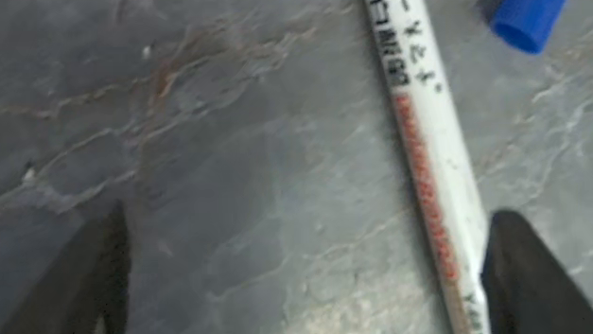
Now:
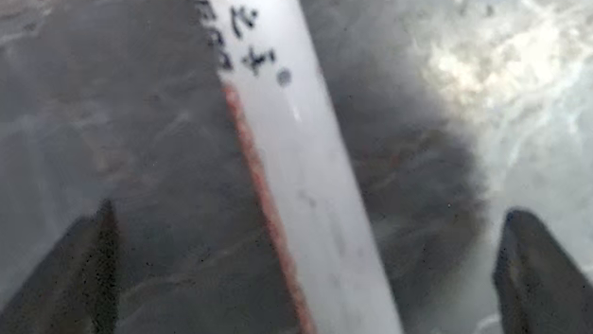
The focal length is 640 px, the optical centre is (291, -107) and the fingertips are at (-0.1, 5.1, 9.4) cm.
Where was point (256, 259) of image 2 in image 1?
[402, 230]
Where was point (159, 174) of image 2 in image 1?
[344, 167]
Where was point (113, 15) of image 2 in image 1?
[322, 60]
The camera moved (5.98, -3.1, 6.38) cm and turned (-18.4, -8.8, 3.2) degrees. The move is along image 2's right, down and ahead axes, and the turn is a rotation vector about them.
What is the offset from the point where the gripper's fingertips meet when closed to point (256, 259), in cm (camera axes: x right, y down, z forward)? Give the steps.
Same point in image 1: (402, 230)
Lens distortion: small
Without the rotation = (402, 230) rotated by (18.4, 8.8, -3.2) degrees = (502, -3)
Parallax in y = -3 - 259 = -262 px
Pixels from centre = -3 - (-107) = 104 px
Depth = (focal length * move down - pixels from centre * move ahead) / parallax = (640 * (-3.1) - 104 * 6.38) / (-262) = (-1984 - 663.52) / (-262) = -2647.52 / (-262) = 10.1 cm
Right of the camera ≈ -0.6 cm
Down from the camera ≈ 5.4 cm
Offset = (right, down, depth) - fingertips = (-0.6, 5.4, 10.1) - (-0.1, 5.1, 9.4) = (-0.5, 0.3, 0.7) cm
Between the fingers? yes
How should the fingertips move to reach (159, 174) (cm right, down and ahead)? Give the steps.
Same point in image 1: (344, 167)
Lens distortion: small
Without the rotation = (344, 167) rotated by (18.4, 8.8, -3.2) degrees = (447, -56)
Parallax in x = 447 - 159 = 288 px
Pixels from centre = 447 - 291 = 156 px
Depth = (focal length * move right - pixels from centre * move ahead) / parallax = (640 * 5.98 - 156 * 6.38) / 288 = (3827.2 - 995.28) / 288 = 2831.92 / 288 = 9.8 cm
Right of the camera ≈ -2.0 cm
Down from the camera ≈ 4.1 cm
Offset = (right, down, depth) - fingertips = (-2.0, 4.1, 9.8) - (-0.1, 5.1, 9.4) = (-1.9, -1.0, 0.4) cm
Between the fingers? maybe
